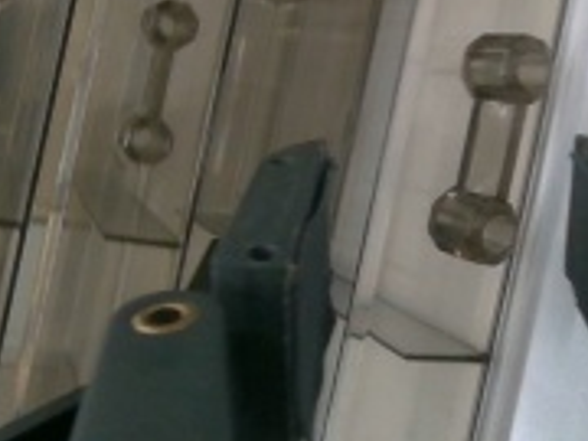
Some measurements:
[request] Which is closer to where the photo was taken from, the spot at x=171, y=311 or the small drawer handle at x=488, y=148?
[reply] spot at x=171, y=311
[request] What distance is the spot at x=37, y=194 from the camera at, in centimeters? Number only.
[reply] 15.6
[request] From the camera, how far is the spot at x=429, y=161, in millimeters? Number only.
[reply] 150
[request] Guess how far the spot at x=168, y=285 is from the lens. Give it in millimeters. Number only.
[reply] 170
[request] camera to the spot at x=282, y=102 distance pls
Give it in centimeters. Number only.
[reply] 17.0
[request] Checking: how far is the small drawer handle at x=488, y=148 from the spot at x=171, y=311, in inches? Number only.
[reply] 2.3
